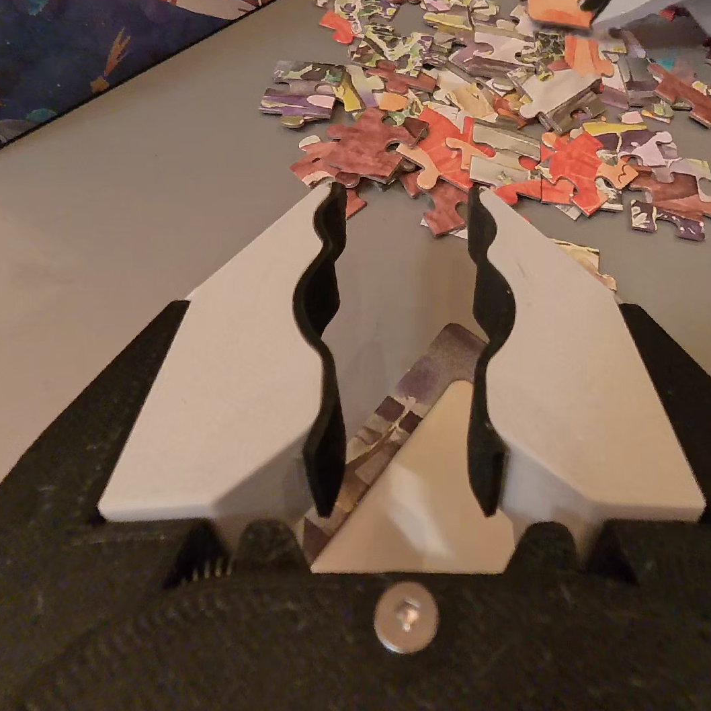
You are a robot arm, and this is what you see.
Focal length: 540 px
(1) Tell me how much more distant pixel <527, 40> is than pixel <271, 652>.
Solution: 17.9 cm
